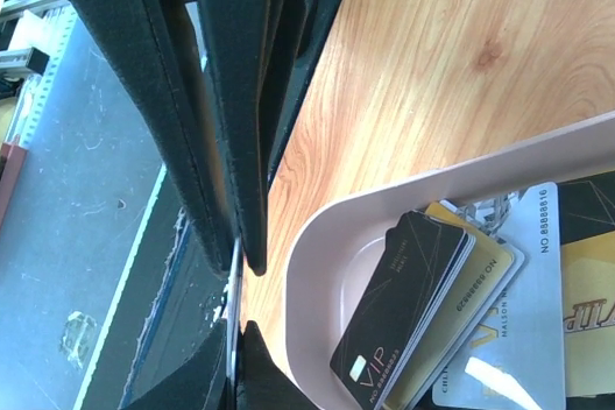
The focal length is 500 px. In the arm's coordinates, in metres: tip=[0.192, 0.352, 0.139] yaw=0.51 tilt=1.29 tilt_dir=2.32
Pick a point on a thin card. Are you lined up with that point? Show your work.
Thin card: at (503, 374)
Spot straight below the gripper: (378, 367)
Offset right in the picture ≈ 0.048 m
Offset up in the picture ≈ -0.007 m
Picture right, in the arm's axes = (cos(yaw), sin(yaw)) = (cos(0.51), sin(0.51)) = (0.873, 0.488)
Picture up, in the arm's axes = (-sin(yaw), cos(yaw)) = (-0.488, 0.873)
Move = offset right × picture right + offset up × picture up = 0.048 × (0.873, 0.488) + (-0.007) × (-0.488, 0.873) = (0.045, 0.017) m
New position = tip + move = (0.192, 0.352) + (0.045, 0.017) = (0.237, 0.369) m
Distance to move = √(0.045² + 0.017²) = 0.048 m
Lined up (within 0.02 m)? 0.048 ≥ 0.02, so no
